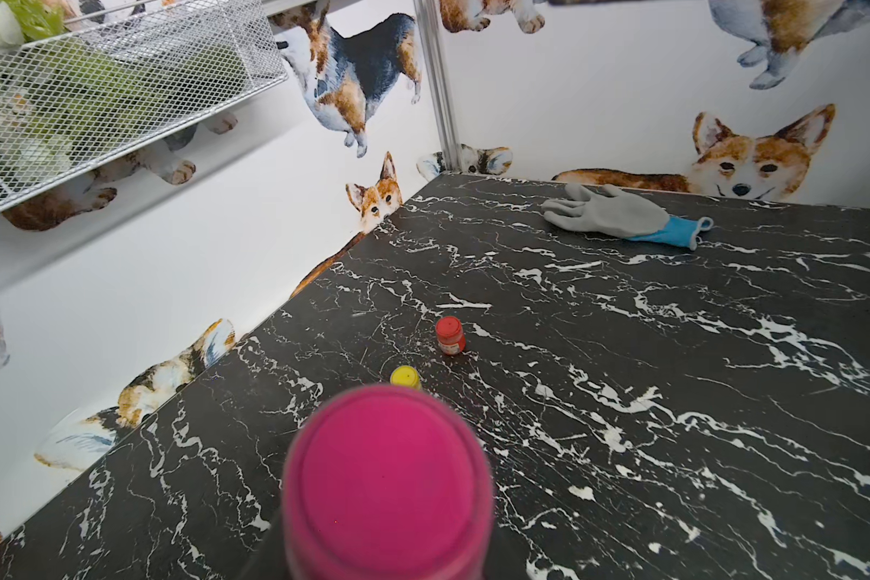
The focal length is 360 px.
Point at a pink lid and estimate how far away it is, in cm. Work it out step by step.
Position in the image: (387, 482)
Opposite edges: (282, 488), (491, 488)
Span in the image = 491 - 282 = 209 px
Actual span ≈ 3.5 cm
Distance = focal length * actual span / span in the image = 360 * 3.5 / 209 = 6.0 cm
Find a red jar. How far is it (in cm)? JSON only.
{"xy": [450, 336], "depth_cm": 44.9}
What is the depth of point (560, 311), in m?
0.47
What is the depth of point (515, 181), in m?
0.77
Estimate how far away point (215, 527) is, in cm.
38.2
